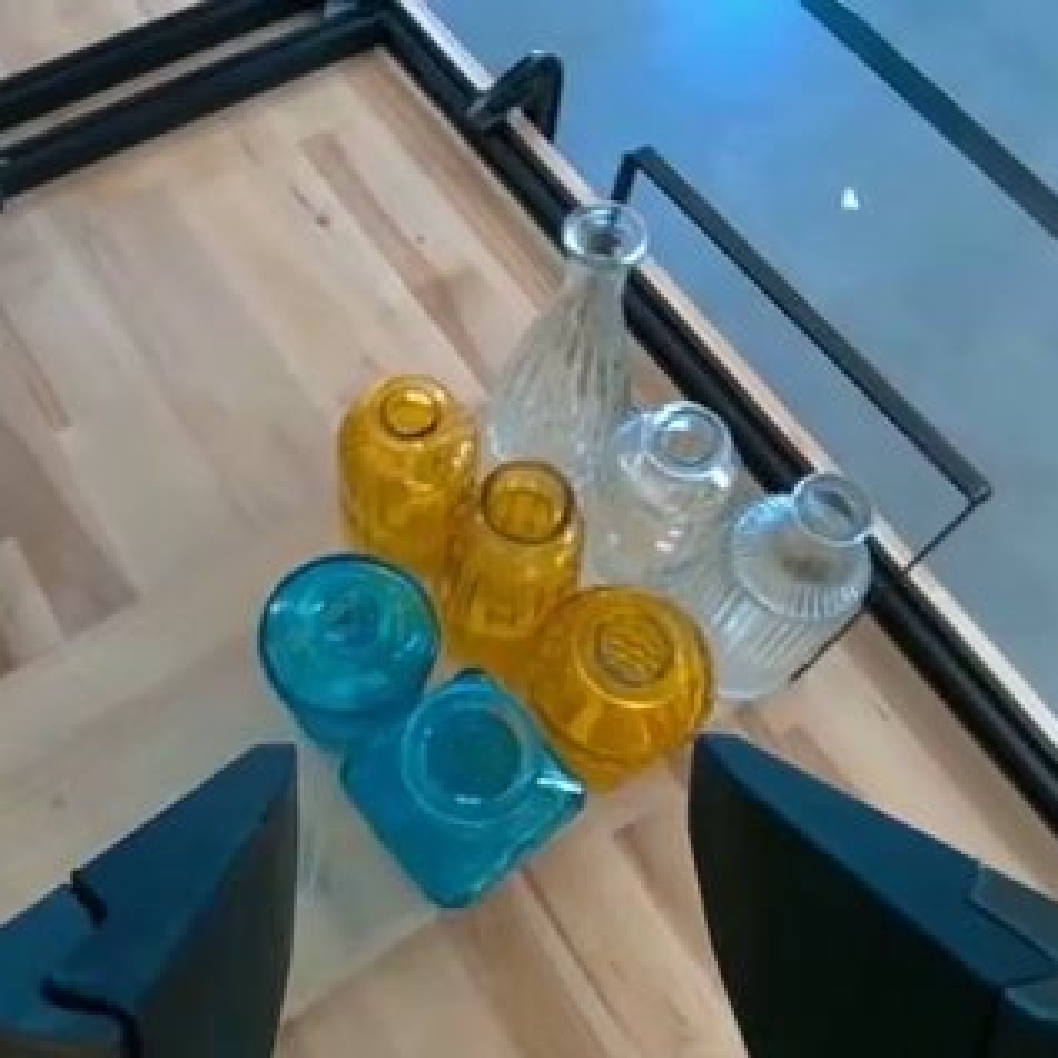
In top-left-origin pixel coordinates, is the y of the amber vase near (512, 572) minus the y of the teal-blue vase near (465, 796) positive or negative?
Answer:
negative
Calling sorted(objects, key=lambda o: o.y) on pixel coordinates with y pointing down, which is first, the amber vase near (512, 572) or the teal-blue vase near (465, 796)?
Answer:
the amber vase
